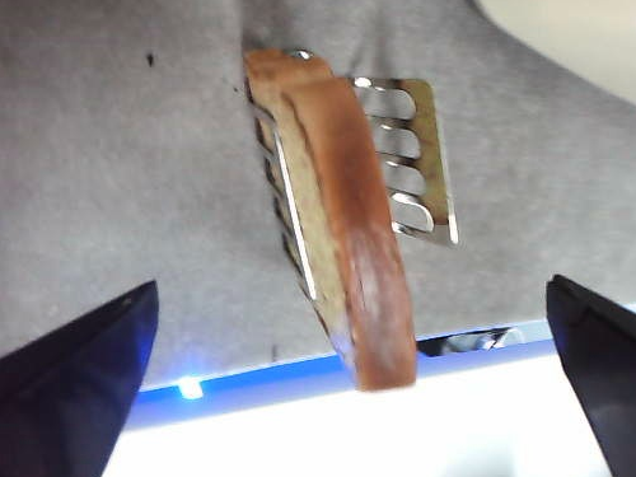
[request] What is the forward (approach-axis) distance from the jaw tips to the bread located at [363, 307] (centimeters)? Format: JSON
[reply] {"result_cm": 3.2}
